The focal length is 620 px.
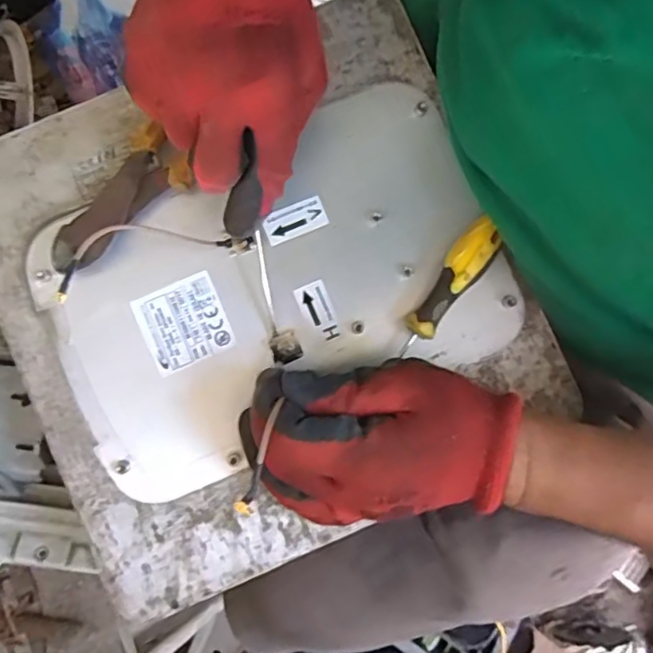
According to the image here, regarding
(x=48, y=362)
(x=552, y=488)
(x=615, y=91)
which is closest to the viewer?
(x=615, y=91)

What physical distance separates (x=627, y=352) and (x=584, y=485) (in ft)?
0.279

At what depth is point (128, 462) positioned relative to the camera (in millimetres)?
373

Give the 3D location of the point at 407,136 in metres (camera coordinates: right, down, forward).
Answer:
(0.050, -0.118, 0.384)

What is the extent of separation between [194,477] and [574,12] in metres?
0.312

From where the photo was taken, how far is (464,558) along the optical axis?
369 mm

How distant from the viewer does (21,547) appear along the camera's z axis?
17.87 inches

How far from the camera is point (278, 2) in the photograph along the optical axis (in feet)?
0.904

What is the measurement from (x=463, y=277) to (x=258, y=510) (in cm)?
18.3

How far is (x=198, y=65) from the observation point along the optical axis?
0.270 metres

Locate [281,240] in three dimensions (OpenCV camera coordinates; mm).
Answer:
(-28, -53, 379)

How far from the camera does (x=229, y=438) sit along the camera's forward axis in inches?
14.89

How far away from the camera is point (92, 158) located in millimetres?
372

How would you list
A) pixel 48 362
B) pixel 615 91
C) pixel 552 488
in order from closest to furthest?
pixel 615 91 → pixel 552 488 → pixel 48 362

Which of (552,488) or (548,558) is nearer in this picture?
(552,488)

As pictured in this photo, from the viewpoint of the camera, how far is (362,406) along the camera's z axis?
1.049 feet

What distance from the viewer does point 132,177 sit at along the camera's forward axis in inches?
14.05

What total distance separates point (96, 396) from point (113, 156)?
5.77 inches

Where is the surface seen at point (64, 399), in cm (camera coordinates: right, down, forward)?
(-15.8, 4.4, 37.1)

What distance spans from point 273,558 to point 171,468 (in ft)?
0.265

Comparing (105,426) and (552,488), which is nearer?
(552,488)

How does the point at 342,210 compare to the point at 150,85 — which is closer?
the point at 150,85

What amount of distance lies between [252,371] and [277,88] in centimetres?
16.9
